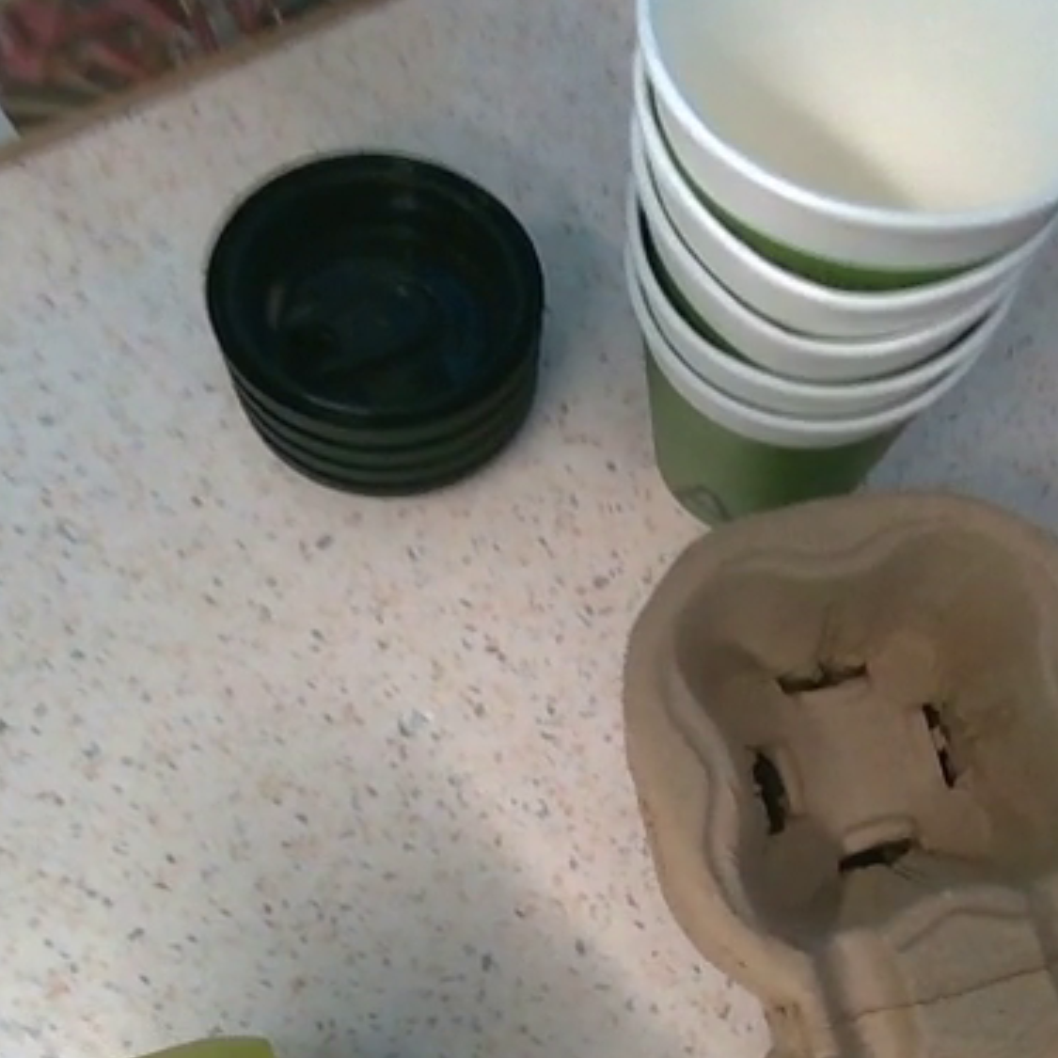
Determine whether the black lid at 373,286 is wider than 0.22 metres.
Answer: nope
